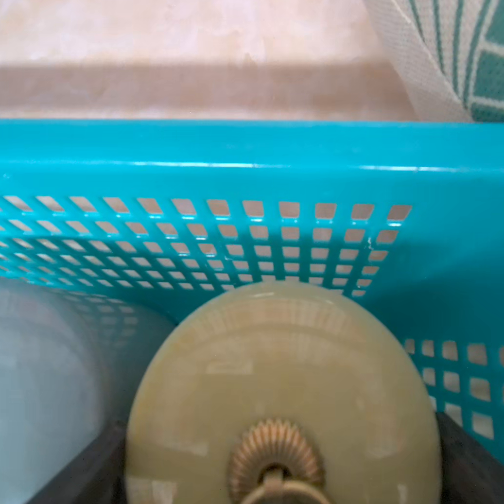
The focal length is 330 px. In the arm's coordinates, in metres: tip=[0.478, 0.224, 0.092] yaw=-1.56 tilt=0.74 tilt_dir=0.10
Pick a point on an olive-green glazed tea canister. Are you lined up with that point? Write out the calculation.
Olive-green glazed tea canister: at (282, 373)
Where the gripper would land if lowered straight down: (276, 442)
Gap right in the image ≈ 0.003 m
Gap up in the image ≈ 0.019 m
Image right, in the arm's axes = (cos(yaw), sin(yaw)) = (cos(-1.56), sin(-1.56)) = (0.011, -1.000)
Image up, in the arm's axes = (-sin(yaw), cos(yaw)) = (1.000, 0.011)
Move = gap right × image right + gap up × image up = 0.003 × (0.011, -1.000) + 0.019 × (1.000, 0.011) = (0.019, -0.003) m
New position = tip + move = (0.478, 0.224) + (0.019, -0.003) = (0.497, 0.221) m
Length of the move = √(0.019² + (-0.003)²) = 0.019 m
Lined up (within 0.02 m)? 0.019 < 0.02, so yes
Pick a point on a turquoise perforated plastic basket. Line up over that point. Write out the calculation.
Turquoise perforated plastic basket: at (261, 155)
Where the gripper would land if lowered straight down: (276, 442)
Gap right in the image ≈ -0.002 m
Gap up in the image ≈ 0.071 m
Image right, in the arm's axes = (cos(yaw), sin(yaw)) = (cos(-1.56), sin(-1.56)) = (0.011, -1.000)
Image up, in the arm's axes = (-sin(yaw), cos(yaw)) = (1.000, 0.011)
Move = gap right × image right + gap up × image up = -0.002 × (0.011, -1.000) + 0.071 × (1.000, 0.011) = (0.071, 0.003) m
New position = tip + move = (0.478, 0.224) + (0.071, 0.003) = (0.549, 0.227) m
Length of the move = √(0.071² + 0.003²) = 0.071 m
Lined up already (within 0.02 m)? 0.071 ≥ 0.02, so no
